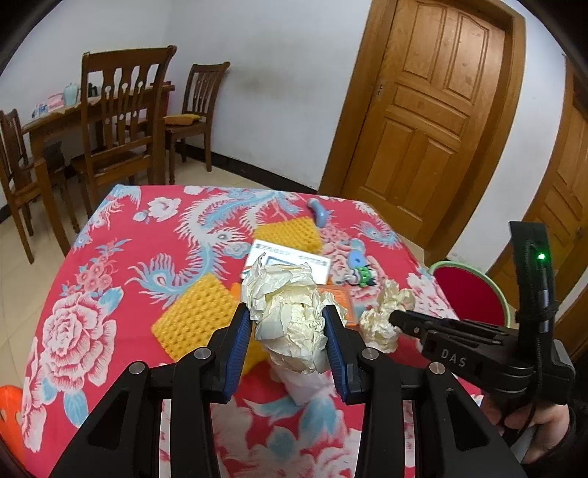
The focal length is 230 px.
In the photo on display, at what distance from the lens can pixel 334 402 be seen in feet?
0.549

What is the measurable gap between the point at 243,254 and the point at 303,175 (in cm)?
134.6

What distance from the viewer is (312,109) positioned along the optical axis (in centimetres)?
122.4

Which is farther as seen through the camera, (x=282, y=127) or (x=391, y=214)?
(x=391, y=214)

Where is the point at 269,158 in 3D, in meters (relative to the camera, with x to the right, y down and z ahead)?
(-0.143, -0.686, 1.564)

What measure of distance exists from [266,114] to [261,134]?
0.521 feet

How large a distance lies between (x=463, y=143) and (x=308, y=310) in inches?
63.30

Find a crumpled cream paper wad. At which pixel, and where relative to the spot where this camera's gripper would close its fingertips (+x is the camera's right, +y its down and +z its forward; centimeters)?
[290,324], offset (0.1, -0.1, -2.7)

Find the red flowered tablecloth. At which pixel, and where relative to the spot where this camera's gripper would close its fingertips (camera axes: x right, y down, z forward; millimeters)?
(121,264), offset (-206, -19, 94)

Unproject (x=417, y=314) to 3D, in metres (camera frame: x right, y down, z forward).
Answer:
(0.119, 0.058, 0.180)

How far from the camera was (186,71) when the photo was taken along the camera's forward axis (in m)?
1.368

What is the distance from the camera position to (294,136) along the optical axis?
1385 mm

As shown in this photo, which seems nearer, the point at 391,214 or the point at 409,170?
the point at 409,170

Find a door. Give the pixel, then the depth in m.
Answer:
(434, 110), 1.026 m

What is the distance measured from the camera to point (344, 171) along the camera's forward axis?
1.493 m

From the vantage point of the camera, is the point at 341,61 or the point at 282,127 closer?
the point at 341,61

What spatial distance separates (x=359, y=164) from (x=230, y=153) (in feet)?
3.347

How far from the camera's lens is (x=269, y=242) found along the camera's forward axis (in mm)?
283

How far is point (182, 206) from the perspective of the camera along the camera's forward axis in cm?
33.9

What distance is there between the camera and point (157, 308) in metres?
0.199
